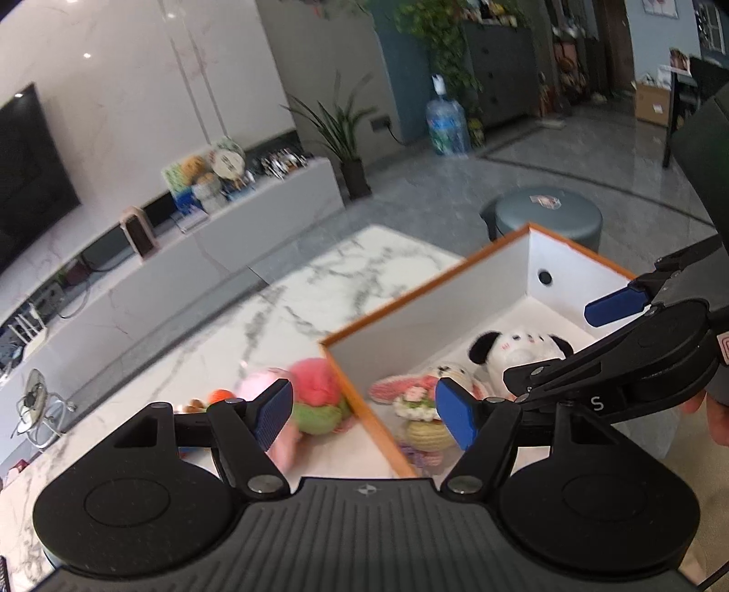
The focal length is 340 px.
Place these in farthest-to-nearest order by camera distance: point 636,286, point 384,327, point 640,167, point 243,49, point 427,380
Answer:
point 640,167 → point 243,49 → point 384,327 → point 427,380 → point 636,286

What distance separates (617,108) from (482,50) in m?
2.686

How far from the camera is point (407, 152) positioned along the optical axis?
2.288 m

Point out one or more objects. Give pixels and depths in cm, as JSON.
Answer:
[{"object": "pink-and-green plush", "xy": [319, 392], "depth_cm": 35.0}]

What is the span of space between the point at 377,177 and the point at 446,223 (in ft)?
2.772

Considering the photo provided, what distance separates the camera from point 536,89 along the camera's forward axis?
2516mm

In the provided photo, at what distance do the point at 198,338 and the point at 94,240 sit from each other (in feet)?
4.356

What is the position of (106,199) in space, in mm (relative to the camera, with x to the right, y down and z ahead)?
(-1263, -512, 1241)

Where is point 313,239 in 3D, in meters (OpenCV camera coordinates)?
(-0.266, -0.330, 1.682)

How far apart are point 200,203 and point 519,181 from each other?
1697 millimetres

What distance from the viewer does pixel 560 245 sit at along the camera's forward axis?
0.354 meters

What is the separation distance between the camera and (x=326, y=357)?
0.301 m

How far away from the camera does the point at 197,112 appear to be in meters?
1.360

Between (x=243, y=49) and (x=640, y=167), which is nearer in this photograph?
(x=243, y=49)

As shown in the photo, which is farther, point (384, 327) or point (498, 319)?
point (498, 319)

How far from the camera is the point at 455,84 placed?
6.683ft

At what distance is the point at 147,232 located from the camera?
4.111 ft

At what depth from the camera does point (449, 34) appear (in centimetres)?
176.6
